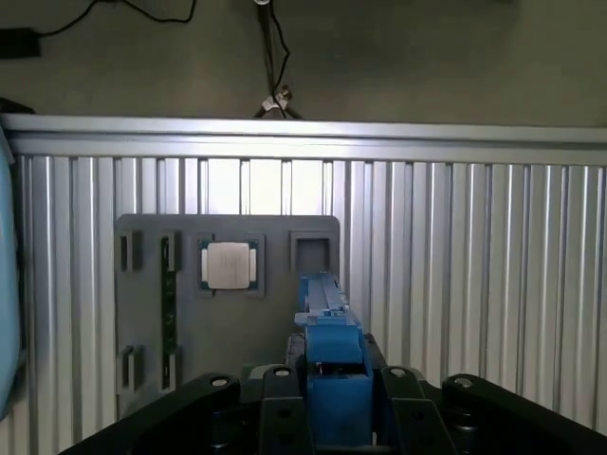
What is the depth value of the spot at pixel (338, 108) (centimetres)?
117
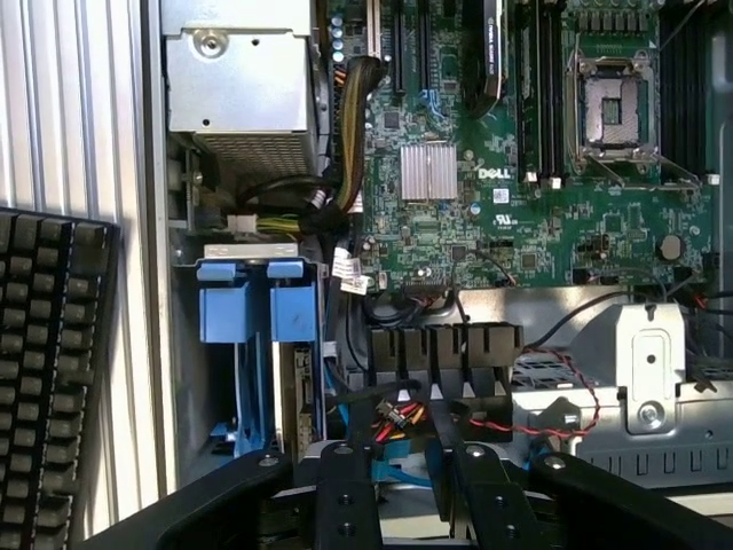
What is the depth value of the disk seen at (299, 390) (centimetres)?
23
